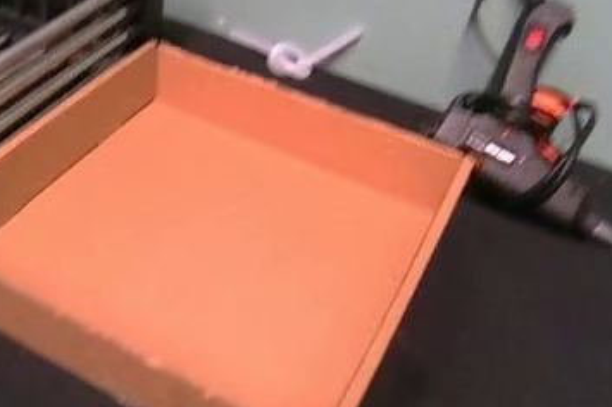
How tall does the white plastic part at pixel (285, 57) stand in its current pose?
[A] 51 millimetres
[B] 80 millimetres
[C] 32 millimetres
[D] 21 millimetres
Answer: C
